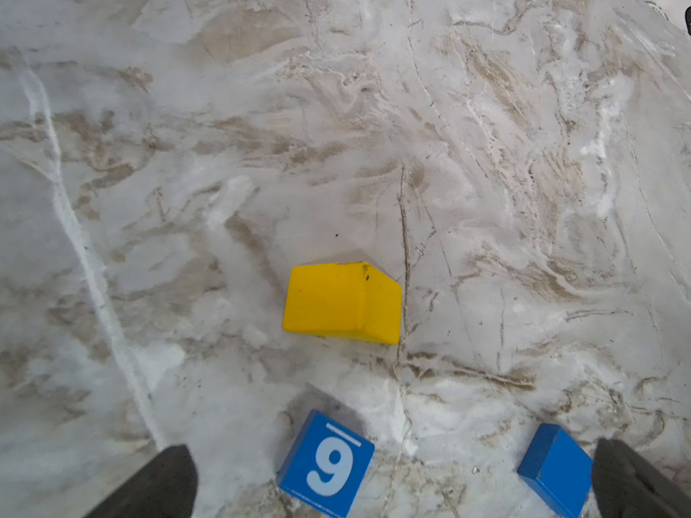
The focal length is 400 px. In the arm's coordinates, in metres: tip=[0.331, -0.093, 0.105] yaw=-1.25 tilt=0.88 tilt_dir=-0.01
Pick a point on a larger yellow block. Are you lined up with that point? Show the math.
Larger yellow block: at (342, 300)
Where the gripper would land if lowered straight down: (319, 443)
Gap right in the image ≈ 0.005 m
Gap up in the image ≈ 0.054 m
Image right, in the arm's axes = (cos(yaw), sin(yaw)) = (cos(-1.25), sin(-1.25)) = (0.315, -0.949)
Image up, in the arm's axes = (-sin(yaw), cos(yaw)) = (0.949, 0.315)
Move = gap right × image right + gap up × image up = 0.005 × (0.315, -0.949) + 0.054 × (0.949, 0.315) = (0.053, 0.012) m
New position = tip + move = (0.331, -0.093) + (0.053, 0.012) = (0.384, -0.081) m
Length of the move = √(0.053² + 0.012²) = 0.054 m
Lined up (within 0.02 m)? 0.054 ≥ 0.02, so no
